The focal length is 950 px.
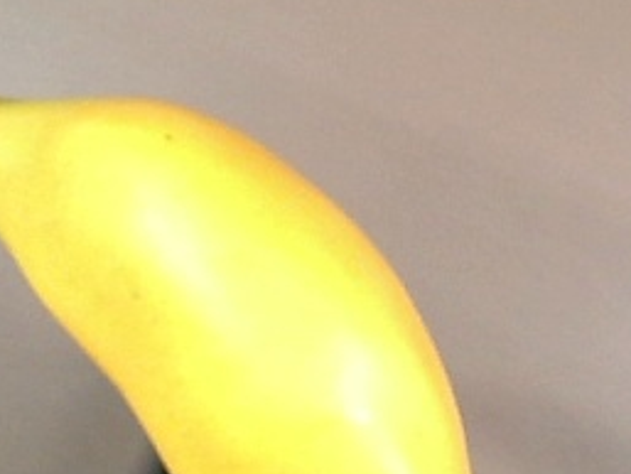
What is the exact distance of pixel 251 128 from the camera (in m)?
0.47

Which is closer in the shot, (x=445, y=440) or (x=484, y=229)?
(x=445, y=440)

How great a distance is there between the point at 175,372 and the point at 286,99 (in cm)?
36.6

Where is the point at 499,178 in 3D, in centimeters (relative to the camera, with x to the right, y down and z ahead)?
(9.0, -2.9, 45.9)

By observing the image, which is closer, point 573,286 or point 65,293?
point 65,293

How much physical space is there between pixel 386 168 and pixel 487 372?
0.11 m

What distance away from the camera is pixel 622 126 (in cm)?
45.8

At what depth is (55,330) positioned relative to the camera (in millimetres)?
463

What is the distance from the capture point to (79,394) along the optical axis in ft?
1.51

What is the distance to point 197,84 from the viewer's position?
47.0 centimetres

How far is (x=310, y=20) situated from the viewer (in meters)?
0.47

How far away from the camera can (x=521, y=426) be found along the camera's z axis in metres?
0.45

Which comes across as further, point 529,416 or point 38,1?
point 38,1

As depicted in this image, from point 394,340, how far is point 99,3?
15.72 inches

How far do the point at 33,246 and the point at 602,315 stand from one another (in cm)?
37.6

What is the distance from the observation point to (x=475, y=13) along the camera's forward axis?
467 millimetres

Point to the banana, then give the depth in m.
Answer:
(249, 374), 0.108 m

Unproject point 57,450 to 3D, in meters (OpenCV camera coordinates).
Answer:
(-0.119, 0.100, 0.458)
